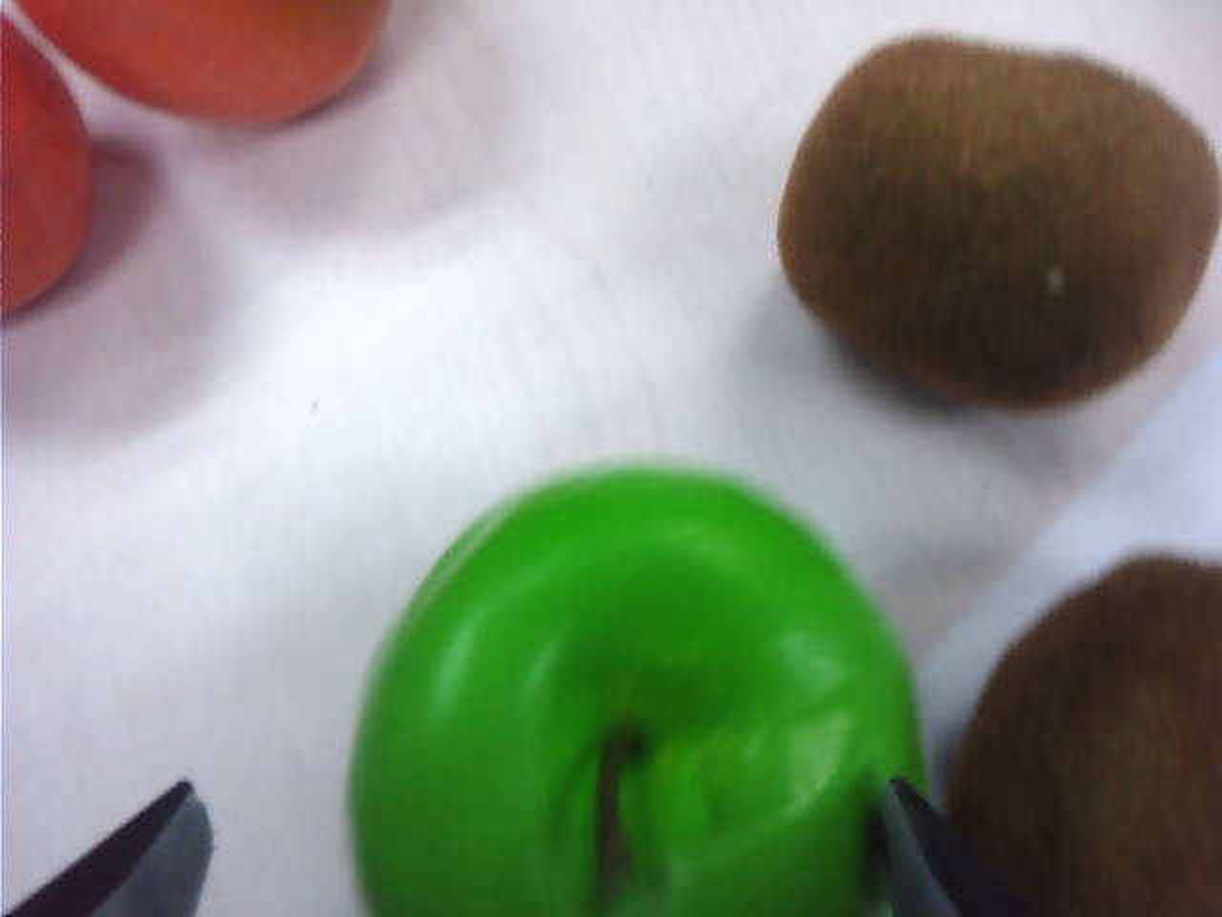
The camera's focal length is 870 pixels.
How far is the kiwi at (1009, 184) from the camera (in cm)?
14.4
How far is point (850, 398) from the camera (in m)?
0.180
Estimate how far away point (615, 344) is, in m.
0.188
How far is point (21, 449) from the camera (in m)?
0.196
